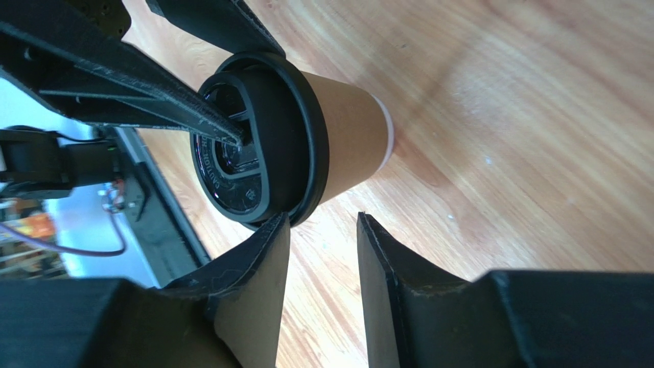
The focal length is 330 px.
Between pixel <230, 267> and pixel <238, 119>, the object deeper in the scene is pixel <238, 119>.
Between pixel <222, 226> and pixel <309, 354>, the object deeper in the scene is pixel <222, 226>.
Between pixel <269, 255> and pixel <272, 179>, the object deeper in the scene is pixel <272, 179>.
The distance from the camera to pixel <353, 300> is 25.9 centimeters.
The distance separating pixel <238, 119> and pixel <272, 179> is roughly 3.4 centimeters.
